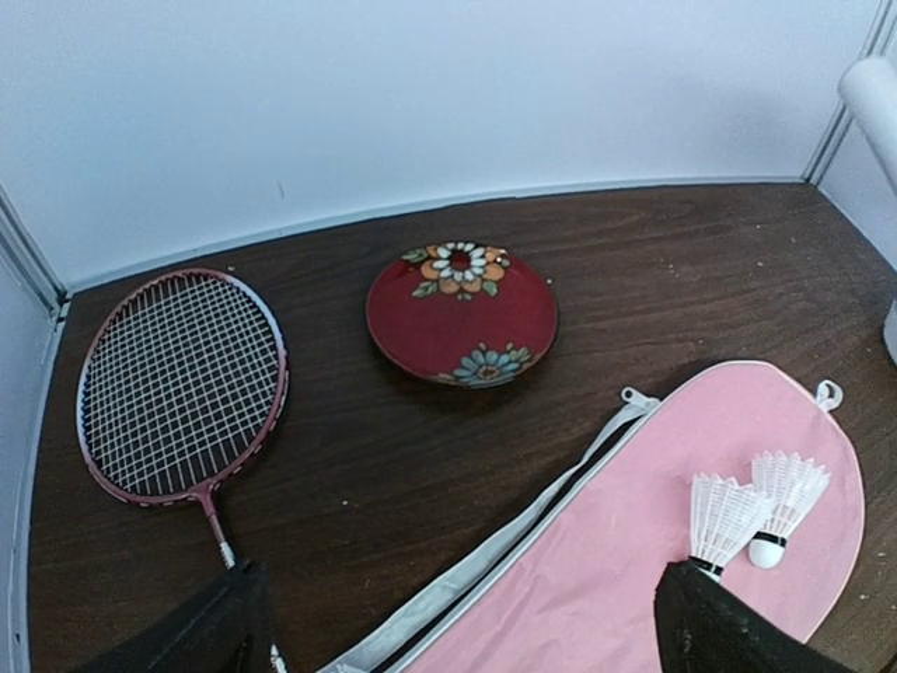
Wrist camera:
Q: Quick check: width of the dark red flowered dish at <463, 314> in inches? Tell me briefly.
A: Approximately 6.1 in.
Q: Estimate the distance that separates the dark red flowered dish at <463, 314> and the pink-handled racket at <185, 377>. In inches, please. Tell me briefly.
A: It comes to 9.4 in.
